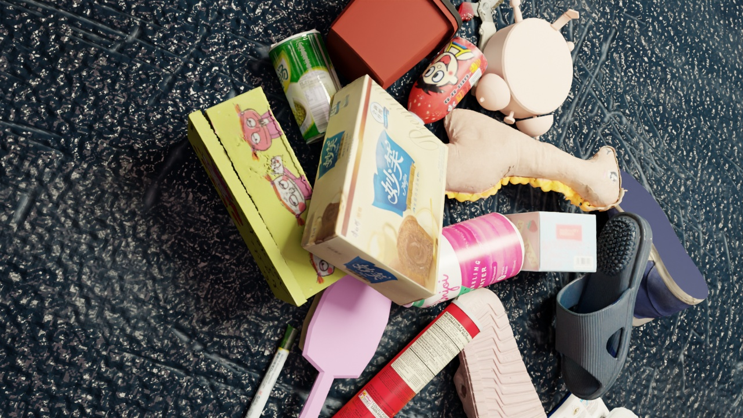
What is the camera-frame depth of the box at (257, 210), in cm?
58.7
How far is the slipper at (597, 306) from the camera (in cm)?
72.7
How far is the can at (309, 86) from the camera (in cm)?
63.8
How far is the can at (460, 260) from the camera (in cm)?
68.0
